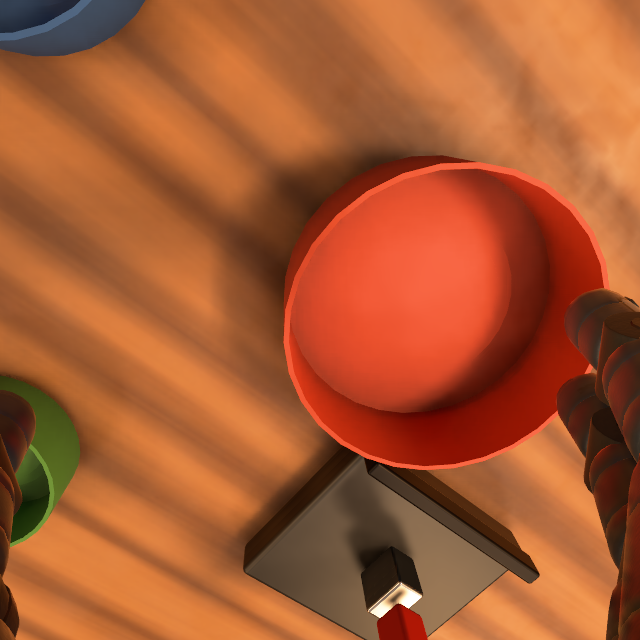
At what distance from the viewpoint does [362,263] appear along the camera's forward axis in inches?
10.57

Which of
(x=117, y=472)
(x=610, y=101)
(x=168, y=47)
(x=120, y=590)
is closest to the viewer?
(x=168, y=47)

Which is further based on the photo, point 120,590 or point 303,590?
point 120,590

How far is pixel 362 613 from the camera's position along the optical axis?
1.094 ft

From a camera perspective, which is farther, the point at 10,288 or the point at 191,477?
the point at 191,477

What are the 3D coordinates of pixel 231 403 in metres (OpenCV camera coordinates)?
(-0.052, 0.049, 0.298)

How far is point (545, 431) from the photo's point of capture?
0.320m

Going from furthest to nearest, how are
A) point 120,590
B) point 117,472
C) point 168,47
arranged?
point 120,590
point 117,472
point 168,47

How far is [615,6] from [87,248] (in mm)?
281

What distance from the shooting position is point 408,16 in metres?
0.232

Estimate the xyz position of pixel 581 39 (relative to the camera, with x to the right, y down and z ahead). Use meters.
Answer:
(0.124, -0.133, 0.240)

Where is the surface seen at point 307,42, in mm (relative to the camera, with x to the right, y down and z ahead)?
(-6, -128, 233)

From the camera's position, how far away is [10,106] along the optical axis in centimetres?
23.5

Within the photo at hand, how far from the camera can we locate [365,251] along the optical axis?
266mm

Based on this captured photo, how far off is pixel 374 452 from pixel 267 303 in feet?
0.319

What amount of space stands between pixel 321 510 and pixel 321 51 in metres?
0.247

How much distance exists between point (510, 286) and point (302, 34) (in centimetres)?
16.6

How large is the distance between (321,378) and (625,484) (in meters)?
0.206

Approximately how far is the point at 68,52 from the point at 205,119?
0.206 ft

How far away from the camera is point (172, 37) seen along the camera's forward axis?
0.751 ft

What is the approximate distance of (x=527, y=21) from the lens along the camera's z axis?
0.774 feet

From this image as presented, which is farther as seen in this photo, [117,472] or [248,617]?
[248,617]

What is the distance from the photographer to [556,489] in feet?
1.107
